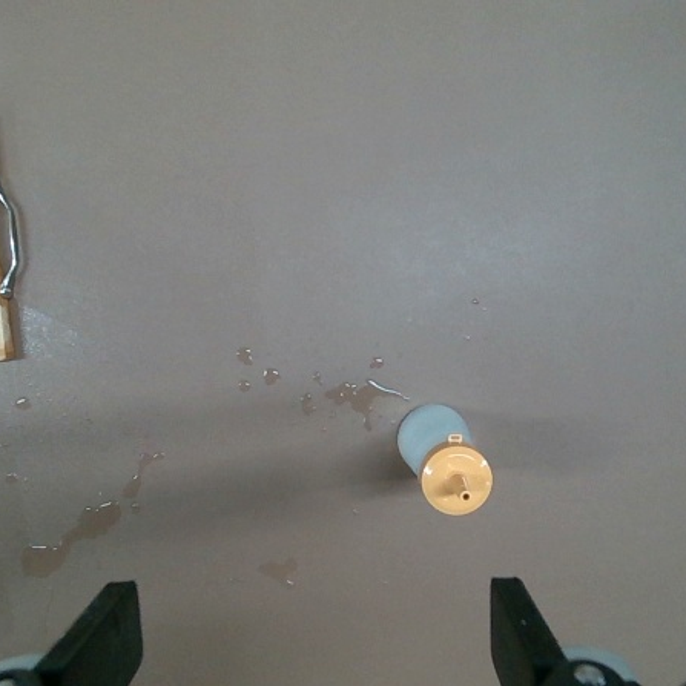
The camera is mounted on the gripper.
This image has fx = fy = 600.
For alignment with the bottle at pixel 453,471, the direction of travel is right.
The bottle at pixel 453,471 appears at a camera distance of 44 centimetres.
